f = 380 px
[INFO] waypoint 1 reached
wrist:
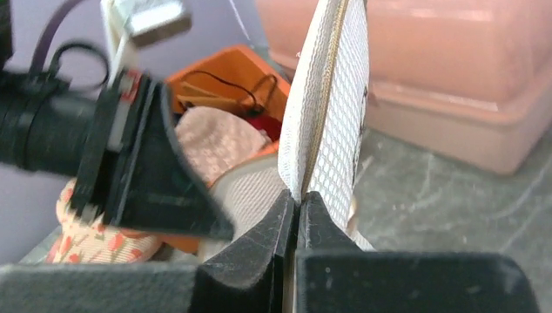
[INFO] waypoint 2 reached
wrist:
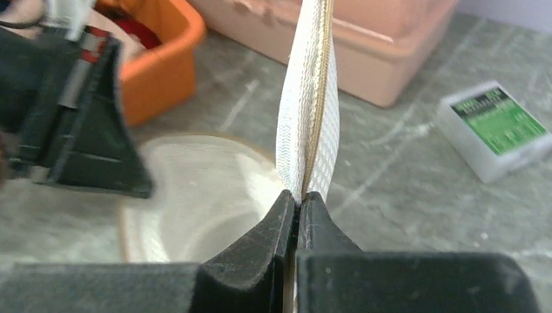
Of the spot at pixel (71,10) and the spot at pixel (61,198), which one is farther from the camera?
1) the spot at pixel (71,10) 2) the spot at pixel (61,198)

2) the spot at pixel (61,198)

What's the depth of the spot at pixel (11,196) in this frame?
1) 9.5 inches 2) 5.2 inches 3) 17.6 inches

3) 17.6 inches

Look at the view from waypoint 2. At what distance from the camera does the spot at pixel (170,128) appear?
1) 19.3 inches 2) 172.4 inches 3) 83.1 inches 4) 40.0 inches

1) 19.3 inches

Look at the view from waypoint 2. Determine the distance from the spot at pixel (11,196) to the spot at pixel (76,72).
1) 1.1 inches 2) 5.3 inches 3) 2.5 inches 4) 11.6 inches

4) 11.6 inches

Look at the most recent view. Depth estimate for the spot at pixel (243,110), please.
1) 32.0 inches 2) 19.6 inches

2) 19.6 inches

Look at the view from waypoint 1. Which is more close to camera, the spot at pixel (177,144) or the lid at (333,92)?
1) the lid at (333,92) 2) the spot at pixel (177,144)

1) the lid at (333,92)

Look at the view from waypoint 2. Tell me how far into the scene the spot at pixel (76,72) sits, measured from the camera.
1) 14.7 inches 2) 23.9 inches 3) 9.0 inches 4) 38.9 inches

3) 9.0 inches

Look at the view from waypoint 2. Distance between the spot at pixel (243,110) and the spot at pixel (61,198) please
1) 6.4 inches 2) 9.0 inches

2) 9.0 inches

